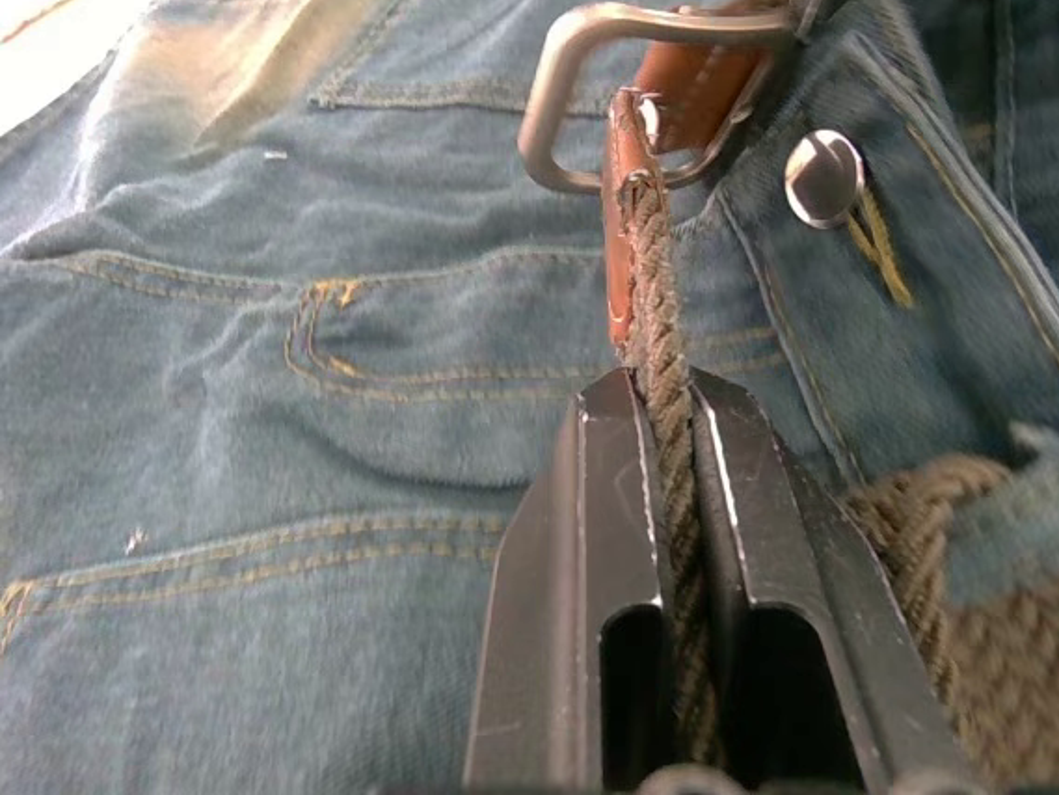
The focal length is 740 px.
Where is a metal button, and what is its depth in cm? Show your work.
Location: (823, 175)
Endpoints: (798, 219), (848, 140)
Size in the image = sqrt((848 - 798)^2 + (219 - 140)^2) = 93 px
Actual size: about 1.6 cm
Depth = focal length * actual size / size in the image = 740 * 1.6 / 93 = 12.7 cm
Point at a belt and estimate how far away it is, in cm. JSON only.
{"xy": [656, 302], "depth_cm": 8.5}
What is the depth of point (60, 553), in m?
0.183
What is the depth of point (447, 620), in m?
0.134
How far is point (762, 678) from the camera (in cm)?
6.1
